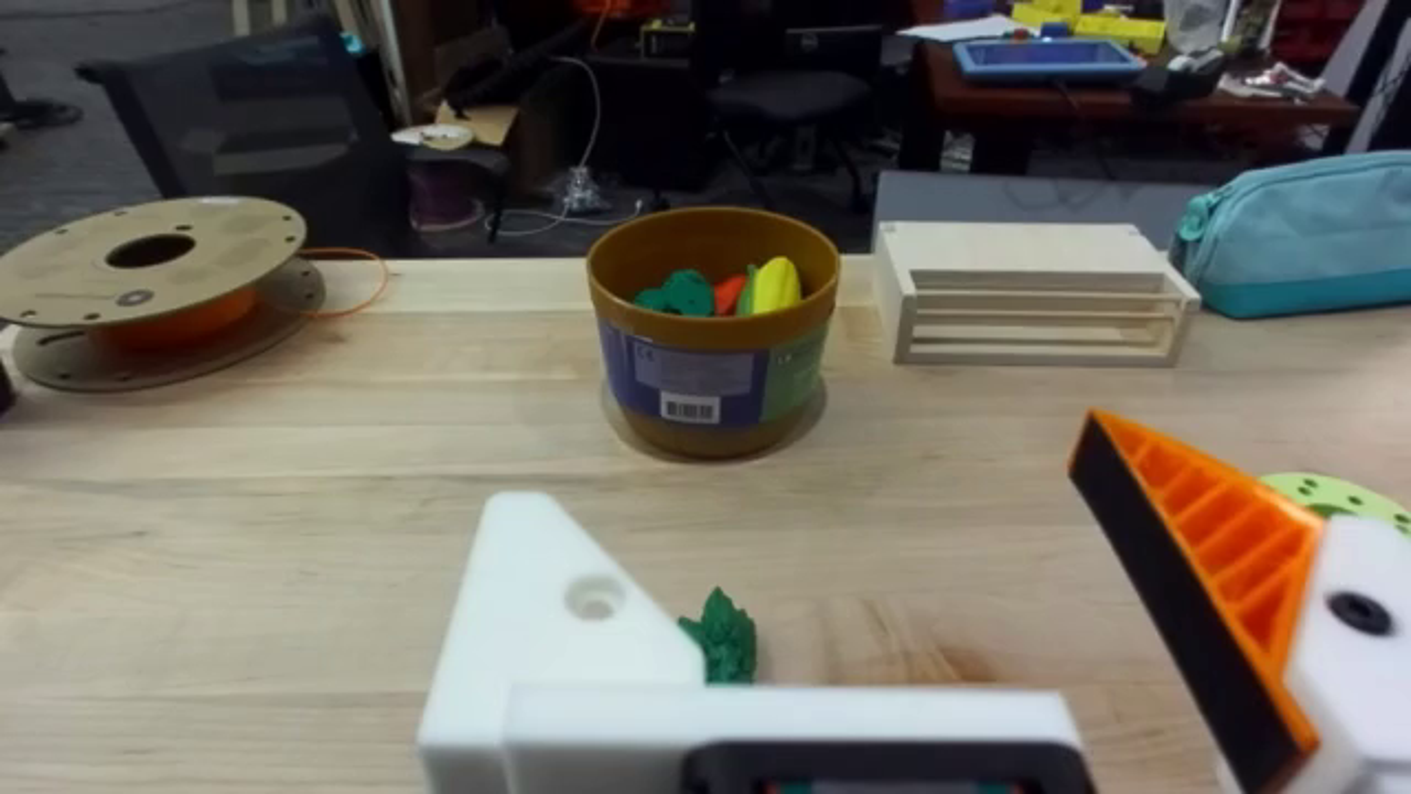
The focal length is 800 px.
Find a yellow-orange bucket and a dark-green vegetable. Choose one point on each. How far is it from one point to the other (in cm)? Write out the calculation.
Yellow-orange bucket: pixel (713, 331), depth ≈ 38.8 cm
Dark-green vegetable: pixel (719, 636), depth ≈ 32.7 cm
Gap in the image plane ≈ 12.9 cm
Depth gap = 38.8 − 32.7 = 6.1 cm
Distance = √(gap in the image plane² + depth gap²) = √(12.9² + 6.1²) = 14.3 cm
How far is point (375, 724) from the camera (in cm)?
32.4
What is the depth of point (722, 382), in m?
0.41
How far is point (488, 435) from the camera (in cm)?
47.3
